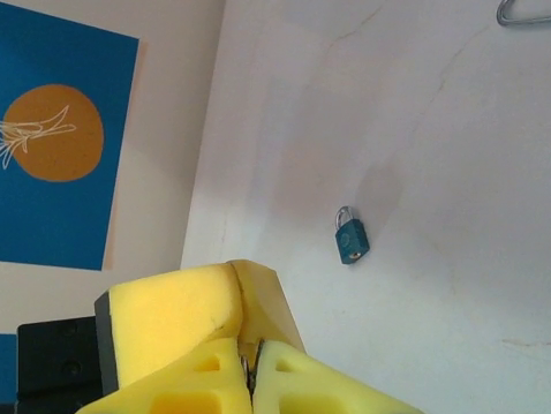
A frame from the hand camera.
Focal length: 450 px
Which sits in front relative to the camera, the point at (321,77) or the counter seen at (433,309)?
The counter seen at (433,309)
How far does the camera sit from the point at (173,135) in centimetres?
80.2 centimeters
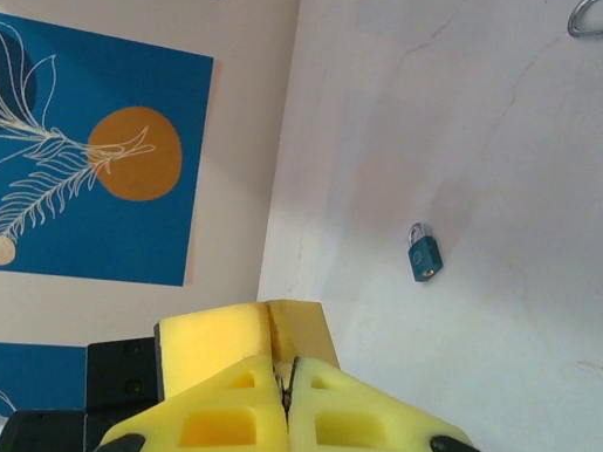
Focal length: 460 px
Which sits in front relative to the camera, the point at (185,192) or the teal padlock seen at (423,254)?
The teal padlock seen at (423,254)
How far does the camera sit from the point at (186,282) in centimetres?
82.8 centimeters
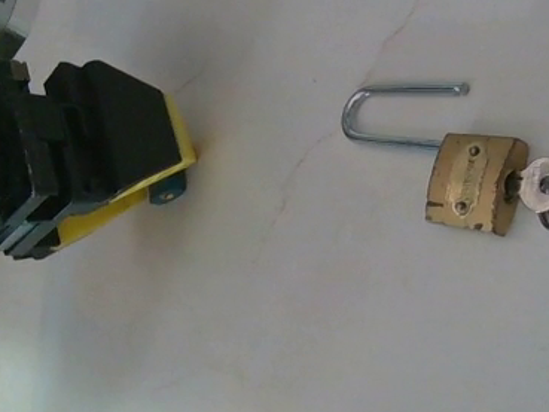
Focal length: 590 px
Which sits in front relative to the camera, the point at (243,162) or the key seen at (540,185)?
The key seen at (540,185)
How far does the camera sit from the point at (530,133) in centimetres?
17.4 centimeters
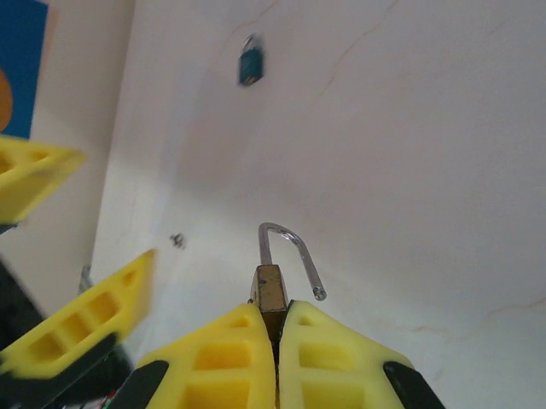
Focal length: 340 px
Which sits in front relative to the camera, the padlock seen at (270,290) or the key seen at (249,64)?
The padlock
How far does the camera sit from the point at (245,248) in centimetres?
27.2 centimeters
